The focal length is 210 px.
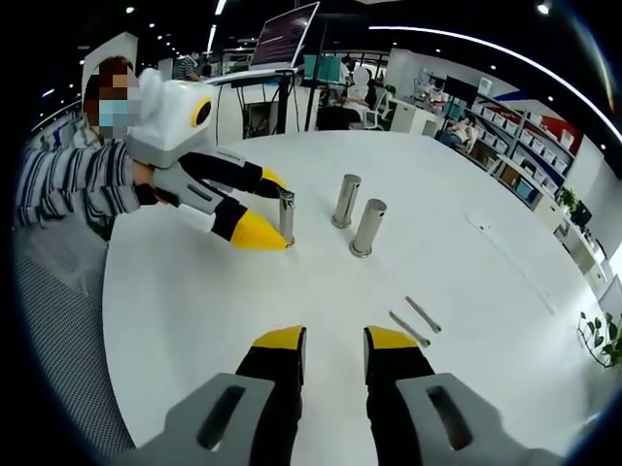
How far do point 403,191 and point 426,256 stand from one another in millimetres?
154

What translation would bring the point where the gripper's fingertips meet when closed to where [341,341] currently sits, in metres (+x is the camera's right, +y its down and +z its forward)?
(0.011, 0.024, 0.029)

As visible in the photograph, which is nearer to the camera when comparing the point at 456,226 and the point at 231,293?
the point at 231,293

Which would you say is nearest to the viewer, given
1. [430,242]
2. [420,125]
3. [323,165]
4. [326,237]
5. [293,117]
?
[326,237]

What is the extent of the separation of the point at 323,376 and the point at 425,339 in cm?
10.0

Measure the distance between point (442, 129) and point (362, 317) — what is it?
4001 mm

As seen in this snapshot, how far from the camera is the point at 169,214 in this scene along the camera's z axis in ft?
0.735

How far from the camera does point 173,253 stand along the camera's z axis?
183mm

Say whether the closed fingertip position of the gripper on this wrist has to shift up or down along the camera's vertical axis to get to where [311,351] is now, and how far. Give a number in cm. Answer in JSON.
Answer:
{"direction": "down", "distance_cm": 2.9}

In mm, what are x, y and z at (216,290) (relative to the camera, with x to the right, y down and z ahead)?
(-99, 49, 167)

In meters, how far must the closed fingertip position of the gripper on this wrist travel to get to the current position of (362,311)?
0.060

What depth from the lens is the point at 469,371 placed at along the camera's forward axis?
0.434 ft

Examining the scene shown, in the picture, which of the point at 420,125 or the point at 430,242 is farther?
the point at 420,125

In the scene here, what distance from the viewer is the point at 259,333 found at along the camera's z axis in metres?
0.148

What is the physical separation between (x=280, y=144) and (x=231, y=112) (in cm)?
152.2

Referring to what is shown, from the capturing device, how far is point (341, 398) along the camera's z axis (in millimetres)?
119

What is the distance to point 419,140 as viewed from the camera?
27.85 inches

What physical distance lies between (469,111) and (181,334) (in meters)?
5.796

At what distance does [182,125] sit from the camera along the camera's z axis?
0.356 feet

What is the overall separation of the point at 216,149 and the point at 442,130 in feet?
13.180

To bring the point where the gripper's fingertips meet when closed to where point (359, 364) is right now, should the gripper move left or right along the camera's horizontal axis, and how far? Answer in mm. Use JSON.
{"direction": "right", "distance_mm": 24}

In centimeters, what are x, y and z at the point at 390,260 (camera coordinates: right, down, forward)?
(7.6, 2.7, 22.5)

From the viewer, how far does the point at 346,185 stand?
0.713 ft

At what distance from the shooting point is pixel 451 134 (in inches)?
114.85

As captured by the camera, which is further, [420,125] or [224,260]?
[420,125]

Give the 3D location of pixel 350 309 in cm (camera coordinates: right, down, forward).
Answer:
(2.4, 6.5, 17.6)

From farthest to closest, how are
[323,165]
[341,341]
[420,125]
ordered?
[420,125] > [323,165] > [341,341]
